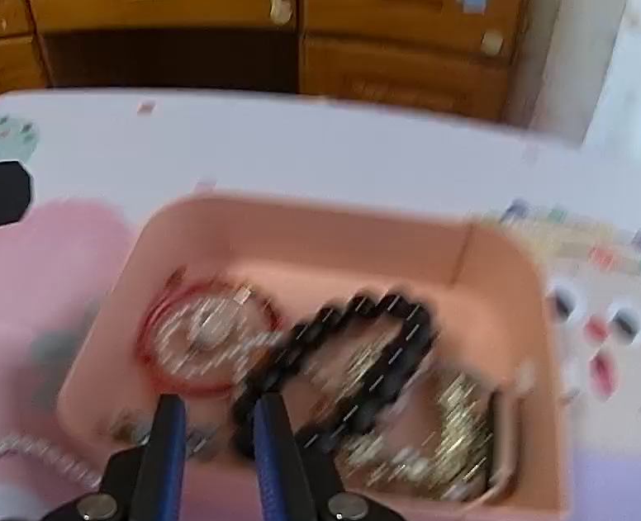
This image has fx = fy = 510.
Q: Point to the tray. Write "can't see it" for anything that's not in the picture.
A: x=505, y=278
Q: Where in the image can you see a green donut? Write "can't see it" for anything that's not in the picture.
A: can't see it
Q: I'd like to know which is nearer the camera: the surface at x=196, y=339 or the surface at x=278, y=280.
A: The surface at x=196, y=339
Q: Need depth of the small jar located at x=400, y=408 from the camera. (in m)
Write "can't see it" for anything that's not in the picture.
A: can't see it
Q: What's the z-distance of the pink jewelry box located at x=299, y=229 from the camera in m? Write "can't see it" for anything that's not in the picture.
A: 0.236 metres
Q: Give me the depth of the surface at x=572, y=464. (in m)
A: 0.194 metres
